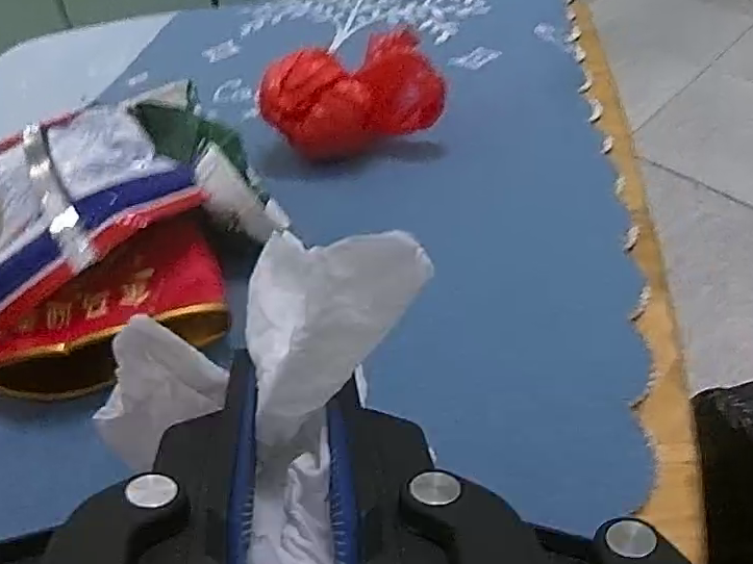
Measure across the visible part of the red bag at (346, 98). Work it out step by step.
Real size ≈ 8.6 cm
Opposite edges: (262, 115), (442, 79)
Size in the image = √((442 − 262)² + (115 − 79)²) = 184 px
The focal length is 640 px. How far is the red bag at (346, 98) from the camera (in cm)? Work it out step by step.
Distance from the camera = focal length × real size / size in the image = 640 × 8.6 / 184 = 29.9 cm
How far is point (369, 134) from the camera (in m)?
0.300
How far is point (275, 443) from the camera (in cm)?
10.6
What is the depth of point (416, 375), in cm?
19.6
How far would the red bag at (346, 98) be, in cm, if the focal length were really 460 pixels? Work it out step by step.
Distance from the camera = focal length × real size / size in the image = 460 × 8.6 / 184 = 21.5 cm
